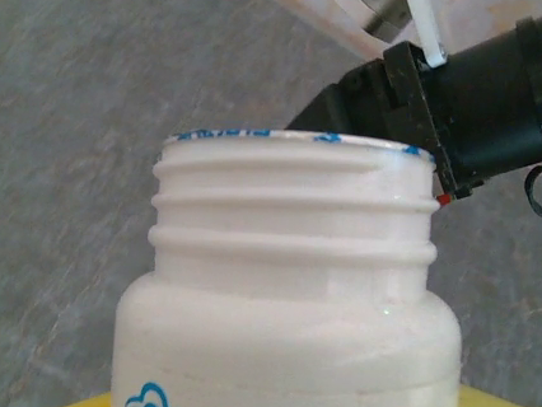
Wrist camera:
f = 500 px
Work out how far the surface at x=291, y=59 is from the camera's viewpoint.
Answer:
571 millimetres
Looking from the camera, how much further away is the surface at x=93, y=140 than the surface at x=157, y=276?
Answer:
341 millimetres
How far off is the surface at x=5, y=363 from whoever took this picture?
Answer:
275 millimetres
Determine whether the surface at x=405, y=75 is positioned at a distance of less than 83 millimetres from the camera. Write 1 for yes and 0 for no.
Answer:
0
Are the camera and the surface at x=384, y=111 separated by more than 110 millimetres? Write 1 for yes and 0 for no.
Answer:
1
distance camera the surface at x=48, y=200
Answer:
353 millimetres
